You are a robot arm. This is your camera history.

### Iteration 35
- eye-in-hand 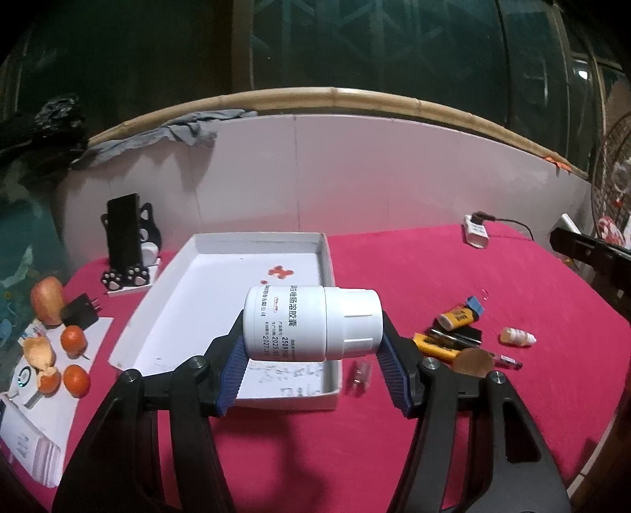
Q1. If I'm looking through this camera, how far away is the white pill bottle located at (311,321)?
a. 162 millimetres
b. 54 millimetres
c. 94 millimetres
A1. c

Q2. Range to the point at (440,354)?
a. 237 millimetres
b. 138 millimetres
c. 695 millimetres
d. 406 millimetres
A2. a

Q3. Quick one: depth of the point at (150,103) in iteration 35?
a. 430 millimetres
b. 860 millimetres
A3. a


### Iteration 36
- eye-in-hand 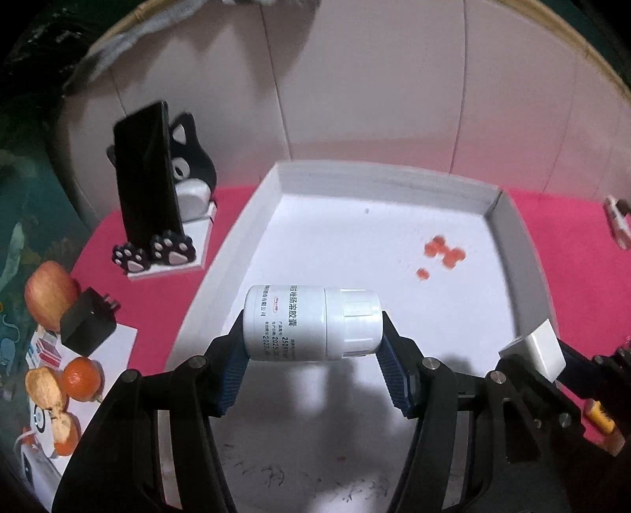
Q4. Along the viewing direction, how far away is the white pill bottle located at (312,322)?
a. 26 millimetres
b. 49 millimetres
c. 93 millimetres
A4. c

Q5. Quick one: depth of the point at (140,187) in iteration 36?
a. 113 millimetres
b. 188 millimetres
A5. b

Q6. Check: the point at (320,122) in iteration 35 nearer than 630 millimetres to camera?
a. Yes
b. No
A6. a


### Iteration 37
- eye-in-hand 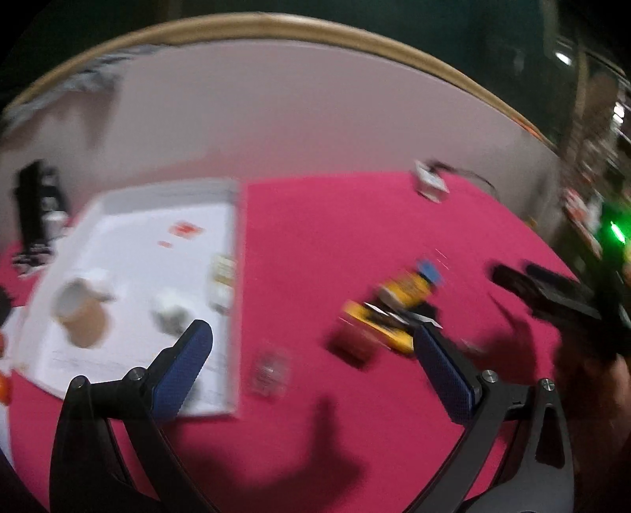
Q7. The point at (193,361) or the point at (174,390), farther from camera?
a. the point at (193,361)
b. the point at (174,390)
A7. a

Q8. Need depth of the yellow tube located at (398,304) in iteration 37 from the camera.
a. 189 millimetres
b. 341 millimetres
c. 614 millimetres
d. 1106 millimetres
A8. a

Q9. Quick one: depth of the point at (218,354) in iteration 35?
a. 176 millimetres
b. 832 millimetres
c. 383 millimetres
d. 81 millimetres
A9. d


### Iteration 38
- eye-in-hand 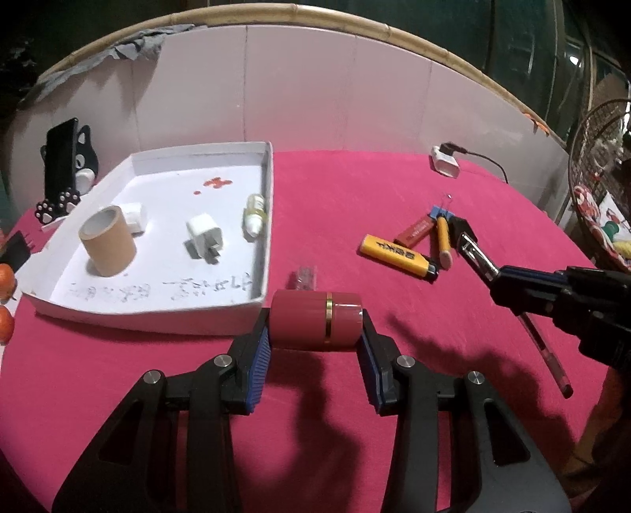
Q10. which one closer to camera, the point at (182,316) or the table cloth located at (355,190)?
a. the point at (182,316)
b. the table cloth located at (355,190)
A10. a

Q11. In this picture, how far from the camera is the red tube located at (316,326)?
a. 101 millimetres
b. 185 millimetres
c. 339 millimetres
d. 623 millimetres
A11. a

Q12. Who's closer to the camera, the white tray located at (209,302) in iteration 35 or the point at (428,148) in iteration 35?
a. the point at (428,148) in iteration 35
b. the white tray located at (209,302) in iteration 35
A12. b

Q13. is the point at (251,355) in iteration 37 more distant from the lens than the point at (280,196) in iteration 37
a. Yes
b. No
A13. b

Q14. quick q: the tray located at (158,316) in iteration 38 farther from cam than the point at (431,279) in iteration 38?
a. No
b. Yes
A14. a

